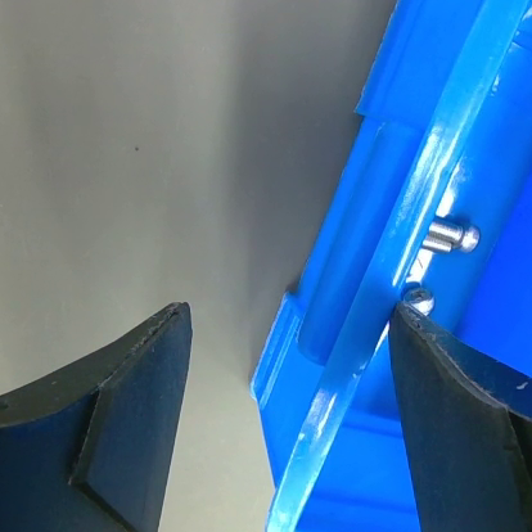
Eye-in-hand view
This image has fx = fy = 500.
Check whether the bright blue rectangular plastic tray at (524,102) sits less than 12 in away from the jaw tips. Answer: yes
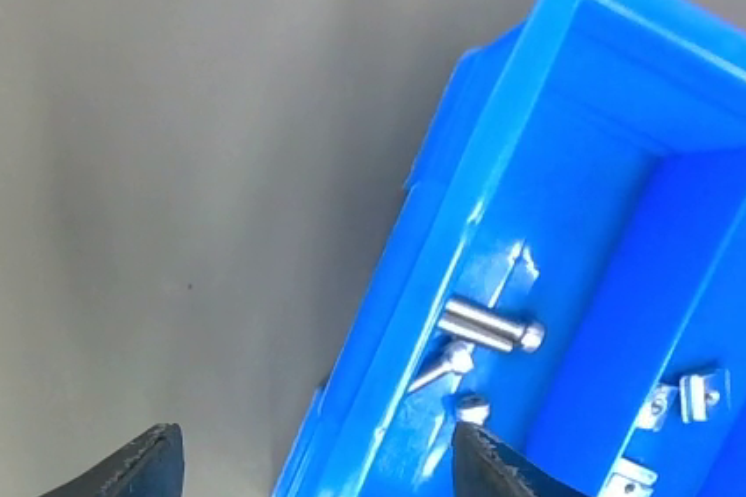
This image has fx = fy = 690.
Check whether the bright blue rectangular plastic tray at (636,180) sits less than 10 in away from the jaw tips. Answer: yes
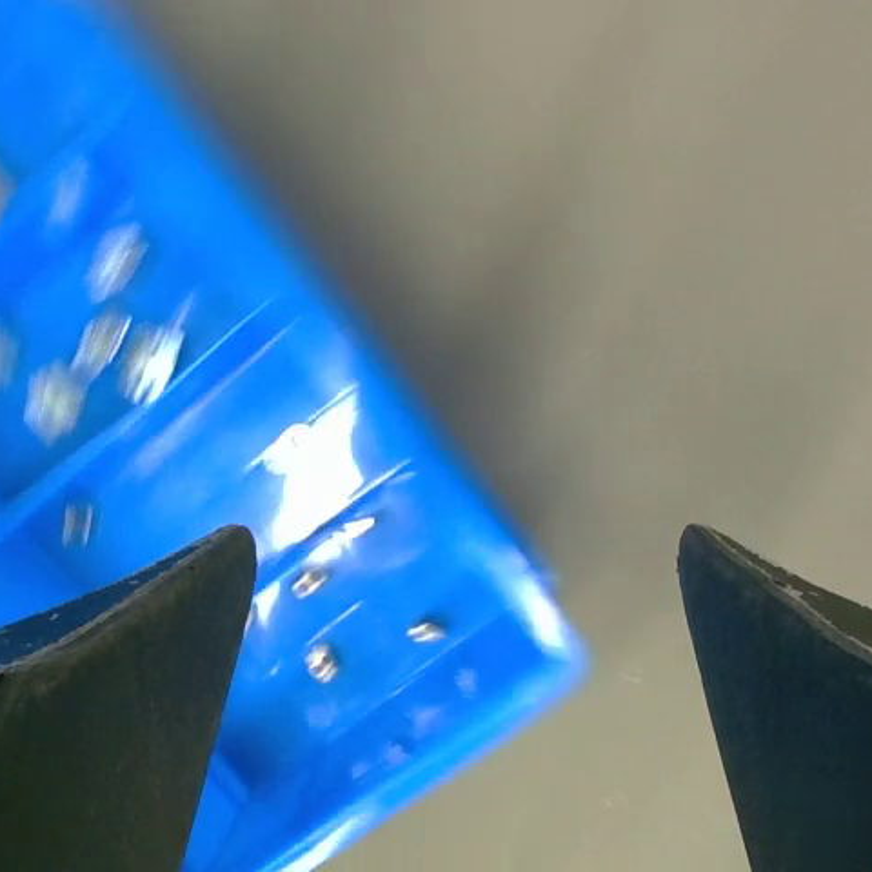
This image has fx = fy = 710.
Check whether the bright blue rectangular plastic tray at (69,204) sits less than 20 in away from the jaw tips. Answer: yes
